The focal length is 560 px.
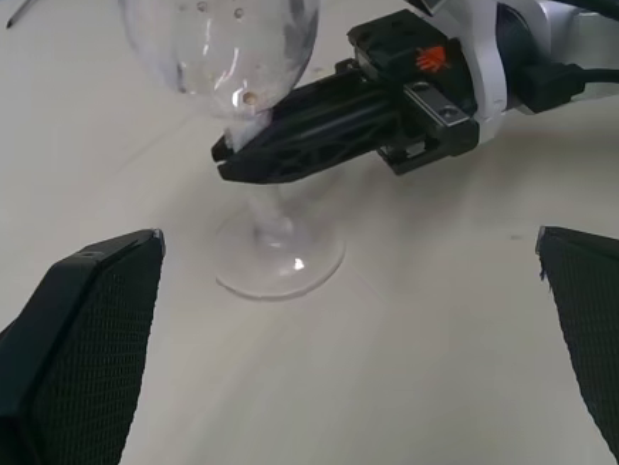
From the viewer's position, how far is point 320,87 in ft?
0.780

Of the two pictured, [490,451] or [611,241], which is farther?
[490,451]

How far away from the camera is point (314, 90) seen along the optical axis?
0.237 metres

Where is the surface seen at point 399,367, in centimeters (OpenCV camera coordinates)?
(3.5, 5.3, 22.3)

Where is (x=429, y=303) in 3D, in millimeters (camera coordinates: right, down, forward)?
(52, 31, 244)

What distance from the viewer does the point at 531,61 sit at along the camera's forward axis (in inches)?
8.99

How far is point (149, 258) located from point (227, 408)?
0.138 m

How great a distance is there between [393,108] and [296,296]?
0.094 m

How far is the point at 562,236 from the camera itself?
0.097m

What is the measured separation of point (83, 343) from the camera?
0.226 ft

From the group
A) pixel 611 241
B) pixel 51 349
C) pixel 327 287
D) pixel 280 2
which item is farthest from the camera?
pixel 327 287

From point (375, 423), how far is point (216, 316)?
85 millimetres

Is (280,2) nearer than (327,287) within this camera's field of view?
Yes

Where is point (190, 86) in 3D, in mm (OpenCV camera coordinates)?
(-42, -52, 194)

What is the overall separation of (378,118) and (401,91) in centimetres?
1.4

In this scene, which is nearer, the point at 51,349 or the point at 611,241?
the point at 51,349

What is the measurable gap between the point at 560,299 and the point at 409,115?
5.59 inches

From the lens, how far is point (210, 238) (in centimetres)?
28.7

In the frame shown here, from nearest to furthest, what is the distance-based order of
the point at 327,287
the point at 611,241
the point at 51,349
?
the point at 51,349 < the point at 611,241 < the point at 327,287

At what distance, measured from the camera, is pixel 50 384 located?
6.1 cm

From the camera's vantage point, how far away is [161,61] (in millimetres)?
190

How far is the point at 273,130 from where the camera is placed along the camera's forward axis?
22.3 centimetres

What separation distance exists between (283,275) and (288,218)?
37 millimetres
